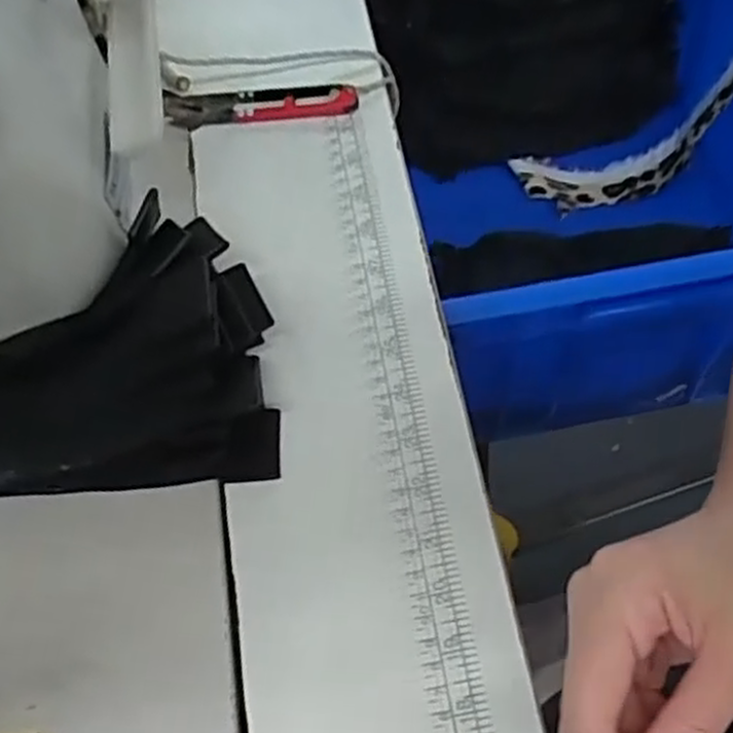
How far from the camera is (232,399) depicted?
0.364 metres

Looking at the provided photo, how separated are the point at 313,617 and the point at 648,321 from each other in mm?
298

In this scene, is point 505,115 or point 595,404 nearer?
point 595,404

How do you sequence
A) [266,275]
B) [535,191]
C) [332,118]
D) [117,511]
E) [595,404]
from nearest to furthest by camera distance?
[117,511] < [266,275] < [332,118] < [595,404] < [535,191]

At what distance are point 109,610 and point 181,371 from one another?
0.105 meters

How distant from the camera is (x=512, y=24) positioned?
0.712 meters

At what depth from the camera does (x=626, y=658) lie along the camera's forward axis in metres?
0.220

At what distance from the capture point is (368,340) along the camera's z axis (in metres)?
0.408

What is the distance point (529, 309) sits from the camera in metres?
0.474

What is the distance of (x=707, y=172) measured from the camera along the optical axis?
67.3 centimetres

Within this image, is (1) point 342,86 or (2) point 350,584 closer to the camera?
(2) point 350,584

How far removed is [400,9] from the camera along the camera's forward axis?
0.695 m

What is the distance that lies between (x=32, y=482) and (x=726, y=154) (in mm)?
561

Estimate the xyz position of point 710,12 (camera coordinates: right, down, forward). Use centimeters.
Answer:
(31.4, -32.0, 76.0)

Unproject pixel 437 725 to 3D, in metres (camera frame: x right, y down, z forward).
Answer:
(0.027, 0.139, 0.307)

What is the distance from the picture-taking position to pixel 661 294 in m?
0.486

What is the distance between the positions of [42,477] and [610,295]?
0.312m

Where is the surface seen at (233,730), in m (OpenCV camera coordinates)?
(-0.051, 0.141, 0.314)

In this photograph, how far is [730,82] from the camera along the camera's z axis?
0.663 m

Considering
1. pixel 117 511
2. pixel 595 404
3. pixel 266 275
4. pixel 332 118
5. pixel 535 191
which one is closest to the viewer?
pixel 117 511

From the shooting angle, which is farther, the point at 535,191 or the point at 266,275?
the point at 535,191

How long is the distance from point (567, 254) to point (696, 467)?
1.483ft

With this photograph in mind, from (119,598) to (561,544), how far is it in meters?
0.696
